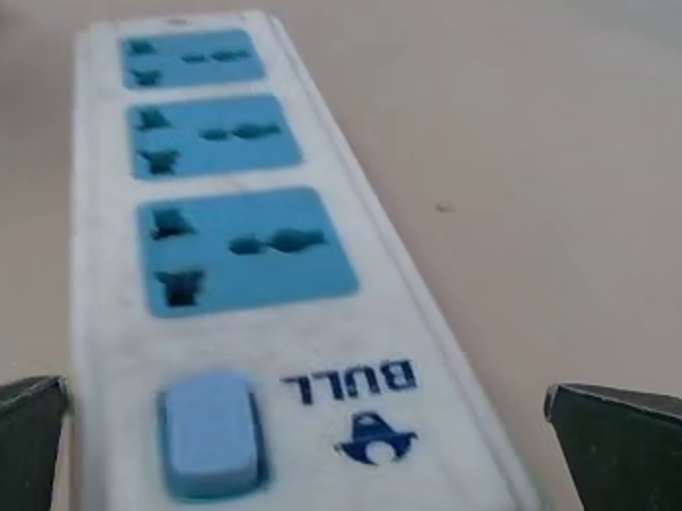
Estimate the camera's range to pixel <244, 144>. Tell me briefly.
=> From the viewpoint of this photo, pixel <244, 144> is 0.162 metres away.
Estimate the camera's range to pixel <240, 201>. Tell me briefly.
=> From the viewpoint of this photo, pixel <240, 201> is 0.144 metres away.
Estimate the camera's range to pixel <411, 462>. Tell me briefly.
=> From the viewpoint of this photo, pixel <411, 462> is 0.098 metres away.
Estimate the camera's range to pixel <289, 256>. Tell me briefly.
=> From the viewpoint of this photo, pixel <289, 256> is 0.131 metres away.
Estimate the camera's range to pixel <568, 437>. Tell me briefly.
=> From the viewpoint of this photo, pixel <568, 437> is 0.105 metres away.
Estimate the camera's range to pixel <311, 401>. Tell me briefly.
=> From the viewpoint of this photo, pixel <311, 401> is 0.105 metres away.
